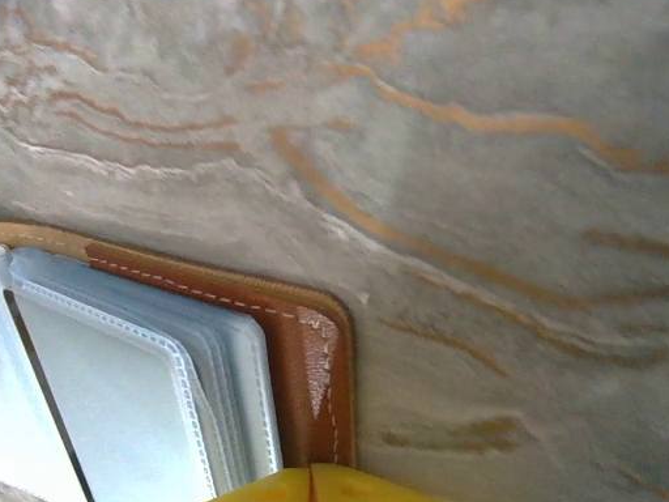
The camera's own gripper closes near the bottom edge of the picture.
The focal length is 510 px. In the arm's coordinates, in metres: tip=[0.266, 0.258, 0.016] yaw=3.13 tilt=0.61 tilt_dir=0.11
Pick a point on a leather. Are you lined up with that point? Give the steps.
Leather: pixel (309, 327)
Going straight down, the gripper lands at: (326, 474)
Gap right in the picture ≈ -0.001 m
Gap up in the picture ≈ 0.034 m
Picture right, in the arm's axes = (cos(yaw), sin(yaw)) = (cos(3.13), sin(3.13)) = (-1.000, 0.012)
Picture up, in the arm's axes = (-sin(yaw), cos(yaw)) = (-0.012, -1.000)
Move = gap right * picture right + gap up * picture up = -0.001 * (-1.000, 0.012) + 0.034 * (-0.012, -1.000) = (0.001, -0.034) m
Goal = tip + move = (0.266, 0.258) + (0.001, -0.034) = (0.267, 0.224) m
Length of the move = sqrt(0.001^2 + (-0.034)^2) = 0.034 m
Lined up (within 0.02 m)? 0.034 >= 0.02, so no
